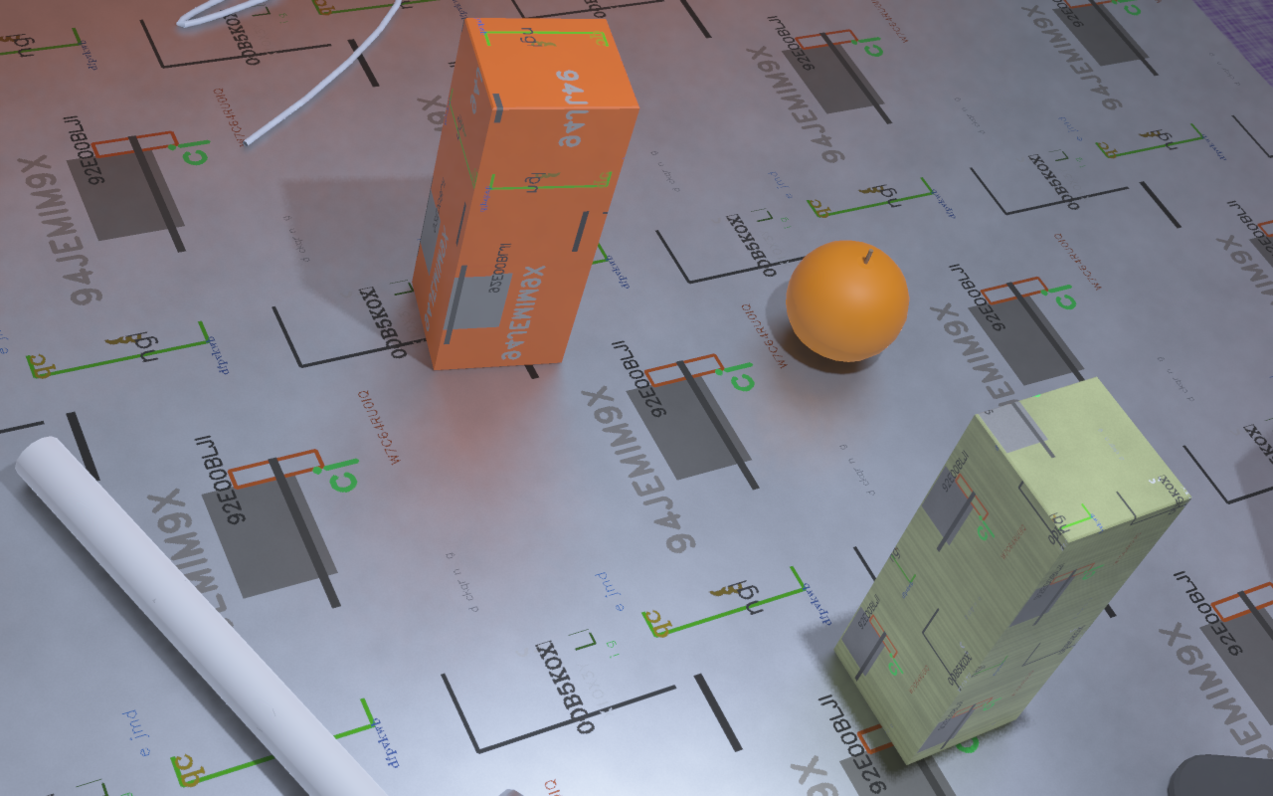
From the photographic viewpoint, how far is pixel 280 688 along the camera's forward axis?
809mm

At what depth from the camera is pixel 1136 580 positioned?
999mm

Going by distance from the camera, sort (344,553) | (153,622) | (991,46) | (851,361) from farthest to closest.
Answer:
1. (991,46)
2. (851,361)
3. (344,553)
4. (153,622)

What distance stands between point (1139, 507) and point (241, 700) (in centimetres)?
40.6

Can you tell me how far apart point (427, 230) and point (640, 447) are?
6.55 inches

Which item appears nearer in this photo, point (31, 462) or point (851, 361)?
point (31, 462)

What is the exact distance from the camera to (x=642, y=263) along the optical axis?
106.7 cm

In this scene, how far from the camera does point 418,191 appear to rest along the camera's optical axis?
106.2cm

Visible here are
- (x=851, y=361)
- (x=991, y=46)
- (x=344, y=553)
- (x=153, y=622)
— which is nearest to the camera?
(x=153, y=622)

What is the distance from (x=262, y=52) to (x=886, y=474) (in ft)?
1.53

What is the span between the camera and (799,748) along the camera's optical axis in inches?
34.62

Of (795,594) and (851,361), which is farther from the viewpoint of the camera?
(851,361)

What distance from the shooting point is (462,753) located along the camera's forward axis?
835mm

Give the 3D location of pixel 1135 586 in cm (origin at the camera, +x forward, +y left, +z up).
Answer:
(99.6, -27.9, -10.6)

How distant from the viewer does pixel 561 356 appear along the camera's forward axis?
99.7 cm

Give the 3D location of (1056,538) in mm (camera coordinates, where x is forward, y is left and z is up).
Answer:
(745, -176, -59)

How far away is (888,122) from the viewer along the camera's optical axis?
1206mm

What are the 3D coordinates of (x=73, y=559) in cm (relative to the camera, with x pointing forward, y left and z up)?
(85.3, 27.0, -7.7)

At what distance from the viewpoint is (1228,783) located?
91.4 centimetres

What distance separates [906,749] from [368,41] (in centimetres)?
56.1

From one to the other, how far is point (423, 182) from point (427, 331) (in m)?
0.12

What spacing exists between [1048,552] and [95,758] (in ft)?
1.40
